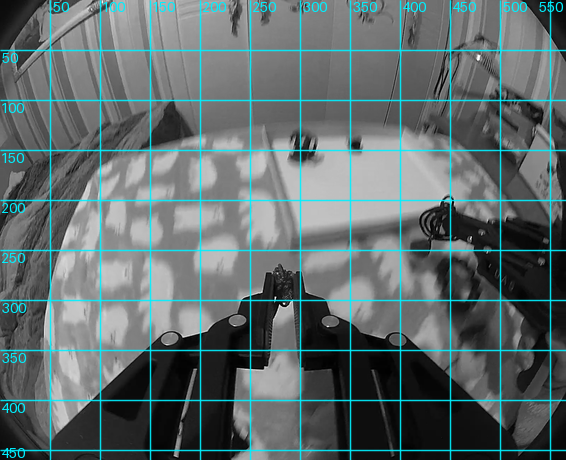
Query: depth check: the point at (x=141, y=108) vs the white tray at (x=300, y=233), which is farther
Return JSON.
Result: {"estimate": "point at (x=141, y=108)"}
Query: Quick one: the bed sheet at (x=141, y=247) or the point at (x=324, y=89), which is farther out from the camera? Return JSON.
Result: {"estimate": "point at (x=324, y=89)"}
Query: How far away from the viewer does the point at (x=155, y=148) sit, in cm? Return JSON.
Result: {"estimate_cm": 39.6}
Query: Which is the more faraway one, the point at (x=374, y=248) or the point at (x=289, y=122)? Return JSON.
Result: {"estimate": "point at (x=289, y=122)"}
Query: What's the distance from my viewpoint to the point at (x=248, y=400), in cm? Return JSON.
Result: {"estimate_cm": 16.2}
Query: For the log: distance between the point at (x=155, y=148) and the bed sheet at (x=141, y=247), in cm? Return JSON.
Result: {"estimate_cm": 25.5}
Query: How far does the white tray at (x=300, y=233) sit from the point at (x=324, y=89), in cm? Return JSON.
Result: {"estimate_cm": 106.8}
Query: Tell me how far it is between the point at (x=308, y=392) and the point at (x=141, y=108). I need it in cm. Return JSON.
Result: {"estimate_cm": 197.3}
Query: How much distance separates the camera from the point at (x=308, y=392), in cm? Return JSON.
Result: {"estimate_cm": 16.8}
